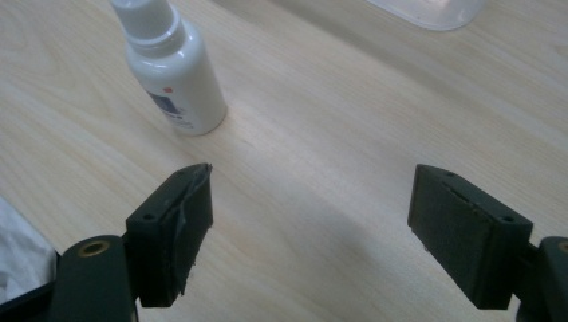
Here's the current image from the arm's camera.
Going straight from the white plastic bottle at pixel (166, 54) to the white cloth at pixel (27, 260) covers 11.5 cm.
